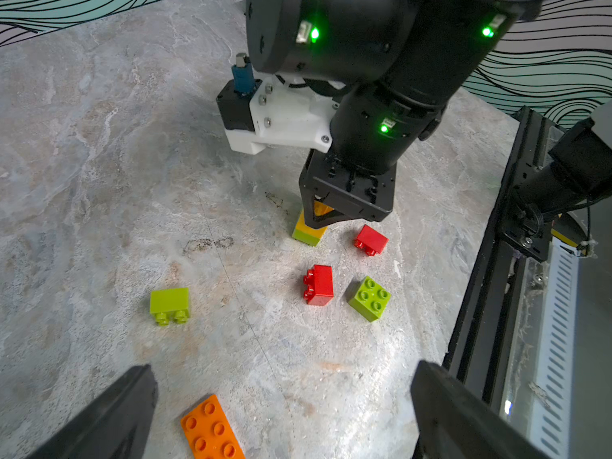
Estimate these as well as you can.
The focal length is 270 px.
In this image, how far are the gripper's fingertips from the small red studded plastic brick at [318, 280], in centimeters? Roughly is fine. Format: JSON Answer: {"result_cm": 19}
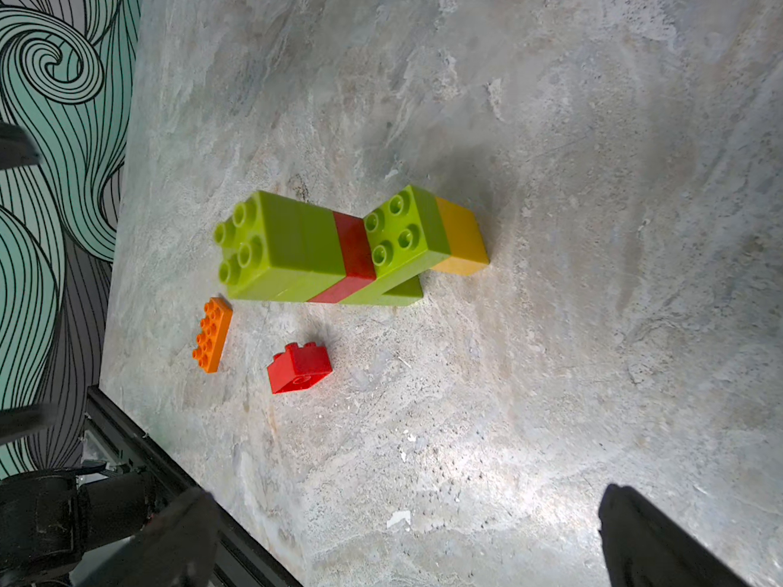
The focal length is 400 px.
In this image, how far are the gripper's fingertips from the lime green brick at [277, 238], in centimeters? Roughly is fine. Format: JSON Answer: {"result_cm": 10}
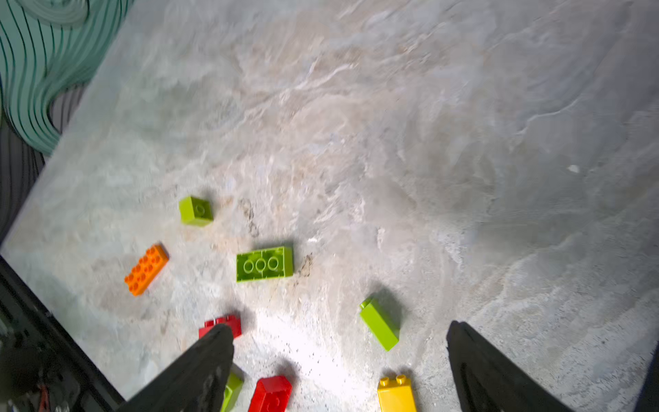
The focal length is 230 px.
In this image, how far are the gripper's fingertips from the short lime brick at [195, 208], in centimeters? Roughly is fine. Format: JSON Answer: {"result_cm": 29}
